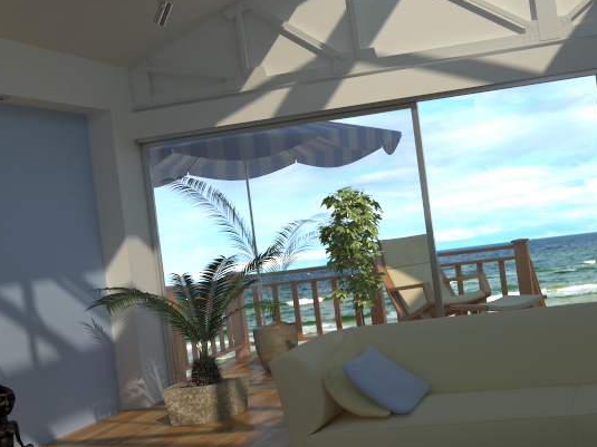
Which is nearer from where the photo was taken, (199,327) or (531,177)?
(199,327)

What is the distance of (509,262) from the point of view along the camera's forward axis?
523 inches

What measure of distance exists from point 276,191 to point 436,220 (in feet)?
20.7

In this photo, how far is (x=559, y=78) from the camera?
6.69 m

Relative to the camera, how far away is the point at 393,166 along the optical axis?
717 centimetres

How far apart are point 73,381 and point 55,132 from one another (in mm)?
1725

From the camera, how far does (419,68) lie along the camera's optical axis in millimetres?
6956

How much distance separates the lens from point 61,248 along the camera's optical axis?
6.94 m

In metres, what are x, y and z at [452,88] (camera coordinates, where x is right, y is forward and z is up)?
(1.08, 6.89, 0.95)

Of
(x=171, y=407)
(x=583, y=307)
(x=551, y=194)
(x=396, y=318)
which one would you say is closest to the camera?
(x=583, y=307)

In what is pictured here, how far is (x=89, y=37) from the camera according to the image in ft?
22.4

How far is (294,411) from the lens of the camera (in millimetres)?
4107

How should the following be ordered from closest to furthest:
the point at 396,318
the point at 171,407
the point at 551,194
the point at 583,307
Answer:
the point at 583,307 → the point at 171,407 → the point at 396,318 → the point at 551,194

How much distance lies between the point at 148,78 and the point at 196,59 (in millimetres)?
422

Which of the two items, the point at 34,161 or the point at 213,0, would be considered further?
the point at 213,0

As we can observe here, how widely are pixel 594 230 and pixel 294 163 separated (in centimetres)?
690

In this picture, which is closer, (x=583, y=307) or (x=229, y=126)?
(x=583, y=307)

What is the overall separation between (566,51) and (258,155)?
239 centimetres

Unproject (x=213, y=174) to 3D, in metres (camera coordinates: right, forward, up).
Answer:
(-0.64, 7.61, 0.38)

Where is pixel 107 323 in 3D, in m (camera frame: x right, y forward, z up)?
(-1.39, 7.40, -0.73)

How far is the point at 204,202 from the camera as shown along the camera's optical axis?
7.64 metres

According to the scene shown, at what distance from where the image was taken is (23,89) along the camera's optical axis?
6.37 metres

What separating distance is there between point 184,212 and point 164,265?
448 millimetres
